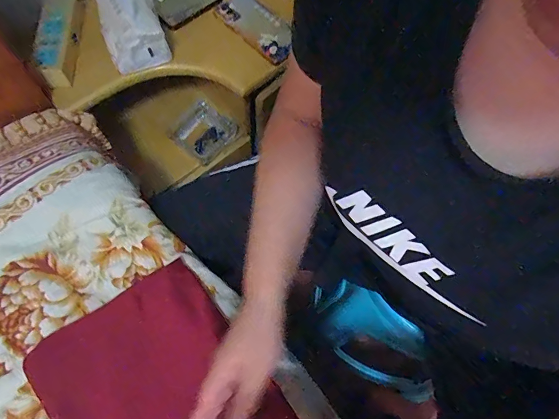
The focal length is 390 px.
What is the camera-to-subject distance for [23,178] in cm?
48.7

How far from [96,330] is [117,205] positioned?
6.25 inches

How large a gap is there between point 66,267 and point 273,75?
45.2cm

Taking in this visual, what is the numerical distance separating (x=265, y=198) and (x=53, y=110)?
40.0 centimetres

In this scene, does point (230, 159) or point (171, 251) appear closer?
point (171, 251)

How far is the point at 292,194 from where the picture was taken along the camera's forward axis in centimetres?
39.2

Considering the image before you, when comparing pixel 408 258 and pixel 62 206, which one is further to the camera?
pixel 62 206

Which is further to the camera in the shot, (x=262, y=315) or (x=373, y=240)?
(x=262, y=315)

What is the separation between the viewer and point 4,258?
1.502 feet

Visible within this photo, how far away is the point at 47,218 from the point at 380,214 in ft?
1.359

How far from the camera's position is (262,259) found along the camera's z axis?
1.238 feet

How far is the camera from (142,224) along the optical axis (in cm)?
48.5

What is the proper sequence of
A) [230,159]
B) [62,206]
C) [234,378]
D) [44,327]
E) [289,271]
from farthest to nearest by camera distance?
[230,159], [62,206], [44,327], [289,271], [234,378]

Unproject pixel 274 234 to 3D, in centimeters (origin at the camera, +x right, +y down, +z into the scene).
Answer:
(-0.5, 2.6, 38.2)

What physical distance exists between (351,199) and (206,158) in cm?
50.5

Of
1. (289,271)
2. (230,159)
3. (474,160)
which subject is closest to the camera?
(474,160)

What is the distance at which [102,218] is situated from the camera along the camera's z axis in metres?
0.481

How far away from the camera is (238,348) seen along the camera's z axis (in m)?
0.349

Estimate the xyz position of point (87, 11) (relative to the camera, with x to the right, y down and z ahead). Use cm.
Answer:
(-35.1, -36.2, 70.1)

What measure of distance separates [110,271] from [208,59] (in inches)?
20.59

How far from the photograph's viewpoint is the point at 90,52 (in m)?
0.738

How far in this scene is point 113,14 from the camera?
23.60 inches

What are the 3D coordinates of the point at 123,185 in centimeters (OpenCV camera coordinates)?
(-21.1, -3.2, 51.2)
